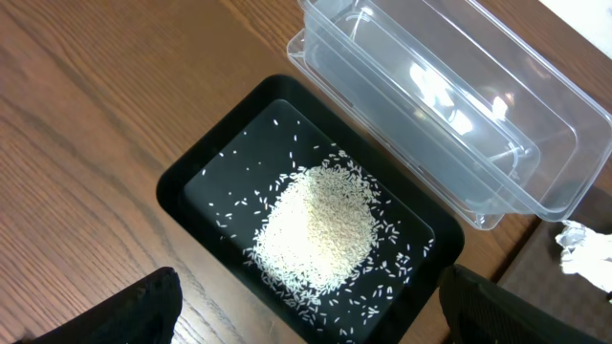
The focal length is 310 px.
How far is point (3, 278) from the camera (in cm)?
29.4
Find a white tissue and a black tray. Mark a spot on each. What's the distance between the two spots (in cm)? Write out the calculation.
White tissue: pixel (587, 245), depth ≈ 34.3 cm
Black tray: pixel (243, 172), depth ≈ 34.1 cm
Difference across the image ≈ 39.1 cm
Depth difference = 34.3 - 34.1 = 0.2 cm
Distance = √(difference across the image² + depth difference²) = √(39.1² + 0.2²) = 39.1 cm
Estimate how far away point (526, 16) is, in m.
0.45
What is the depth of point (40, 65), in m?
0.34
